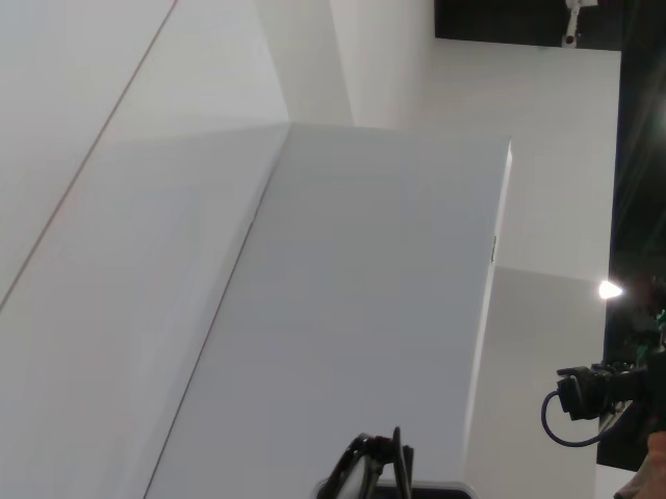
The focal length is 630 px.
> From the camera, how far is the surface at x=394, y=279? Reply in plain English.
The range from the camera to the surface at x=394, y=279 is 0.966 meters.
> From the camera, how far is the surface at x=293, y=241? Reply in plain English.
The range from the camera to the surface at x=293, y=241 is 1.027 meters.
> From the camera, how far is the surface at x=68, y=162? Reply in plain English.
The range from the camera to the surface at x=68, y=162 is 0.621 meters.
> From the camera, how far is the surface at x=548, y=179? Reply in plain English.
The range from the camera to the surface at x=548, y=179 is 2.323 meters.
